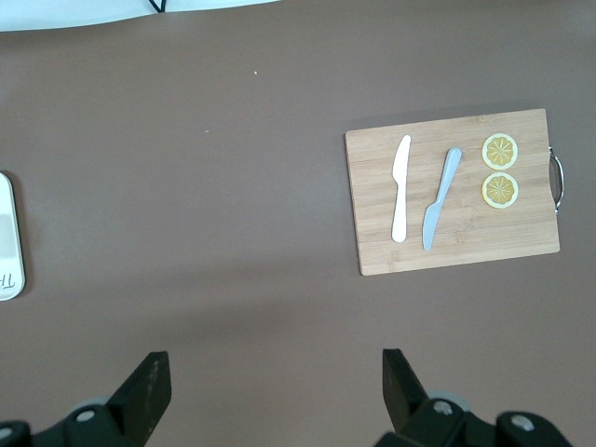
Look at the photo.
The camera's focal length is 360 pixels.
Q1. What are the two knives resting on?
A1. The two knives are resting on a wooden cutting board.

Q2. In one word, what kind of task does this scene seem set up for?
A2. Cutting

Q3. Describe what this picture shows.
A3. Two black gripper jaws are at the bottom of a view of a brownish-grey surface, where a wooden board holds two knives and two lemon slices, with part of a white object at the left edge.

Q4. What's the straight distance from the cutting board at (453, 204) over to pixel (353, 389)?
A4. 353 millimetres.

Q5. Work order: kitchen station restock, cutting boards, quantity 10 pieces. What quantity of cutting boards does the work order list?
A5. The work order lists 10 pieces.

